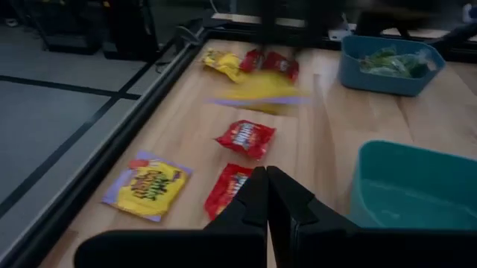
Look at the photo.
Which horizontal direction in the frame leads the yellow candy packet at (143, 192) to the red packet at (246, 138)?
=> right
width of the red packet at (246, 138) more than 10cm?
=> nope
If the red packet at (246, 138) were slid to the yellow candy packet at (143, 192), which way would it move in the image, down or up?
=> down
